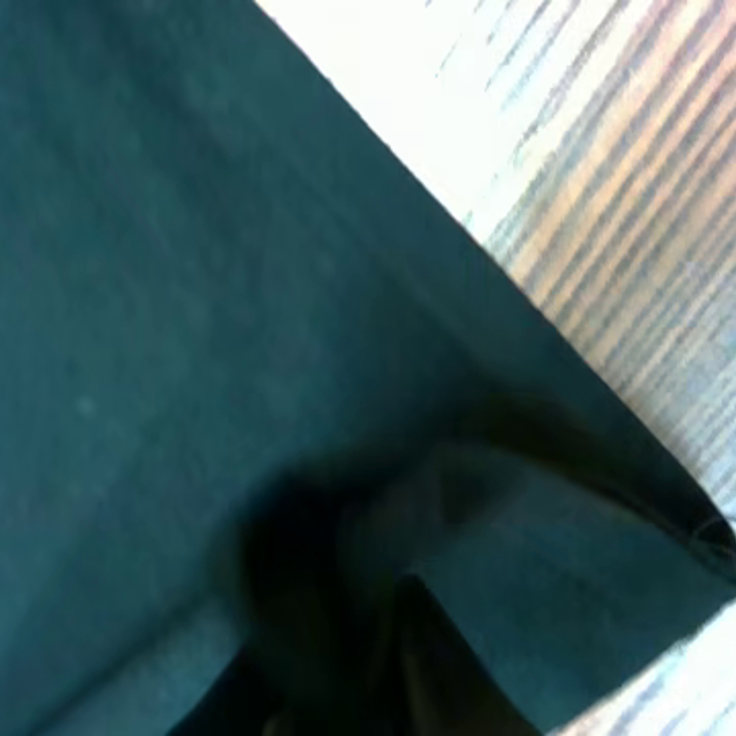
Do we move right or left to line up with the dark fabric at pixel (99, 287)?
left

How far must the end effector move forward until its tips are level with the dark fabric at pixel (99, 287), in inches?
about 3.5 inches

For alignment with the dark fabric at pixel (99, 287), how much vertical motion in the tool frame does the gripper need, in inches?
up: 0.8 inches

